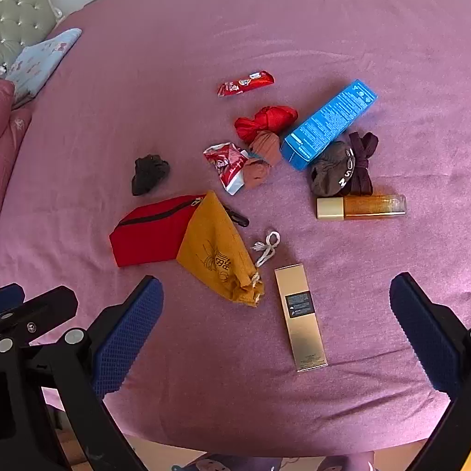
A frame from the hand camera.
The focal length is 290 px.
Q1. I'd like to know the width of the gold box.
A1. About 3.6cm

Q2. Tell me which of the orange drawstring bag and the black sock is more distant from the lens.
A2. The black sock

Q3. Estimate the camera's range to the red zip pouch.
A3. About 40.8cm

